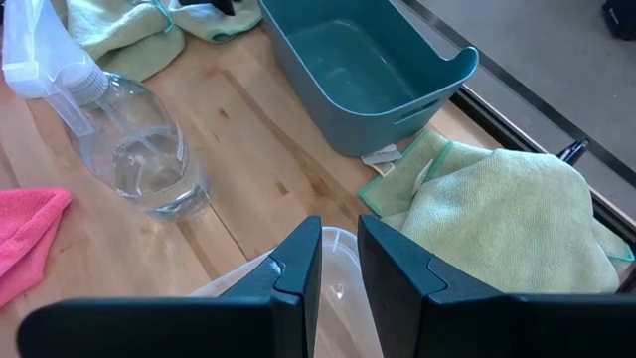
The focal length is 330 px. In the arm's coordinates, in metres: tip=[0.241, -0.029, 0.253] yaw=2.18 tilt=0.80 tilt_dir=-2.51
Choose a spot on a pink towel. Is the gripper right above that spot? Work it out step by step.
Pink towel: pixel (32, 207)
Spot straight below the gripper: (332, 300)
Error right in the image ≈ -0.349 m
Error up in the image ≈ 0.098 m
Image right, in the arm's axes = (cos(yaw), sin(yaw)) = (cos(2.18), sin(2.18)) = (-0.572, 0.820)
Image up, in the arm's axes = (-sin(yaw), cos(yaw)) = (-0.820, -0.572)
Move = error right × image right + error up × image up = -0.349 × (-0.572, 0.820) + 0.098 × (-0.820, -0.572) = (0.119, -0.342) m
Goal = tip + move = (0.241, -0.029) + (0.119, -0.342) = (0.360, -0.371) m
Length of the move = √(0.119² + (-0.342)²) = 0.362 m
Lined up (within 0.02 m)? 0.362 ≥ 0.02, so no
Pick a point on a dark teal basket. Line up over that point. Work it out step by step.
Dark teal basket: pixel (374, 81)
Spot straight below the gripper: (332, 300)
Error right in the image ≈ 0.066 m
Error up in the image ≈ 0.305 m
Image right, in the arm's axes = (cos(yaw), sin(yaw)) = (cos(2.18), sin(2.18)) = (-0.572, 0.820)
Image up, in the arm's axes = (-sin(yaw), cos(yaw)) = (-0.820, -0.572)
Move = error right × image right + error up × image up = 0.066 × (-0.572, 0.820) + 0.305 × (-0.820, -0.572) = (-0.288, -0.120) m
Goal = tip + move = (0.241, -0.029) + (-0.288, -0.120) = (-0.047, -0.149) m
Length of the move = √((-0.288)² + (-0.120)²) = 0.312 m
Lined up already (within 0.02 m)? 0.312 ≥ 0.02, so no
